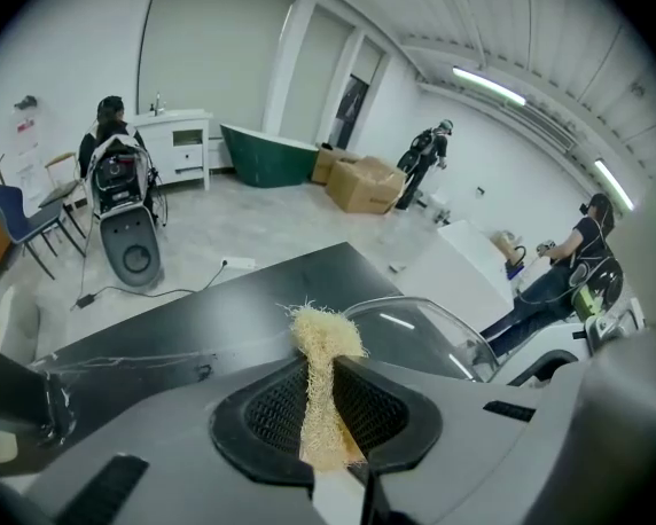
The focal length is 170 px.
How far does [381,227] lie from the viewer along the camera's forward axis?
2.146 metres

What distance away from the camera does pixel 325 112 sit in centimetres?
232.4

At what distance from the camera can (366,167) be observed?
2121 millimetres

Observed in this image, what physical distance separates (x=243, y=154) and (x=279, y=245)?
113.7cm

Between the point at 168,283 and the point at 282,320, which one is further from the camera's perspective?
the point at 168,283

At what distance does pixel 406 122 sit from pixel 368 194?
9.510 feet

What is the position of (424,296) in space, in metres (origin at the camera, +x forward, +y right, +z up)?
(1.257, 0.759, -0.258)

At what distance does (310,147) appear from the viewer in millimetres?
2025

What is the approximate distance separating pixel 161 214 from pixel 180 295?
935 mm

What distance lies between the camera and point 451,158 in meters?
3.006

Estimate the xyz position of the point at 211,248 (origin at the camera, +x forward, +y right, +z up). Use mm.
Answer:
(1091, -824, 110)

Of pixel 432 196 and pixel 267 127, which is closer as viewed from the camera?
pixel 267 127

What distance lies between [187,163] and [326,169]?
1.691 metres

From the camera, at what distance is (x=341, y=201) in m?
2.128

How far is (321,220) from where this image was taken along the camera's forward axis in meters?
1.793

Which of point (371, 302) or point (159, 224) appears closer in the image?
point (371, 302)

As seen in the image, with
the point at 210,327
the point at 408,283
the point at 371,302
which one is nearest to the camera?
the point at 210,327

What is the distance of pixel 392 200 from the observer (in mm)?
2281

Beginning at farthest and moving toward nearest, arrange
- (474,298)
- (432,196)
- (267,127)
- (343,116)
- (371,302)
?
(432,196)
(343,116)
(267,127)
(474,298)
(371,302)

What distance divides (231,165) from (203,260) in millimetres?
1644

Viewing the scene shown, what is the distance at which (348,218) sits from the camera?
202.2 centimetres

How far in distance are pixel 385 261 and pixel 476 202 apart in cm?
313.0

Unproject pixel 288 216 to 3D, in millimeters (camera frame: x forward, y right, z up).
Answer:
(1665, -386, 462)
